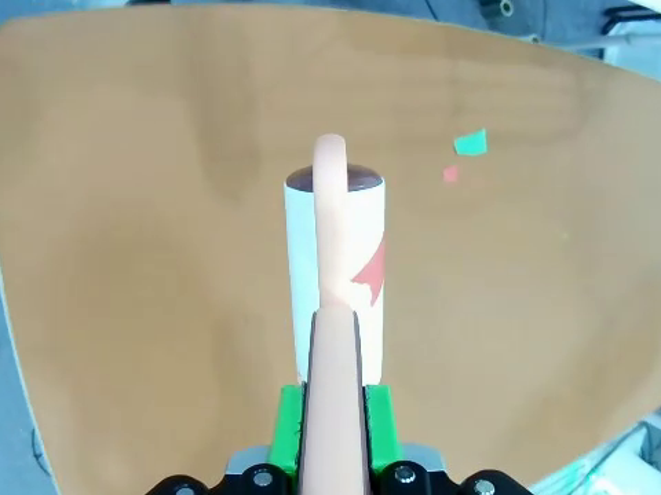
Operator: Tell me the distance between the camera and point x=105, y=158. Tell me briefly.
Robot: Maybe 33 centimeters.
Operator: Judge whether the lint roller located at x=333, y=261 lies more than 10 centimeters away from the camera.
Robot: yes
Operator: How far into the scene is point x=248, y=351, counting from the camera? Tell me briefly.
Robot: About 41 centimeters from the camera.
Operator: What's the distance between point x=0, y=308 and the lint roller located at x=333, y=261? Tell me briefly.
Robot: Estimated: 114 centimeters.
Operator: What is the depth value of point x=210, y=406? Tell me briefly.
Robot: 40 centimeters or so.
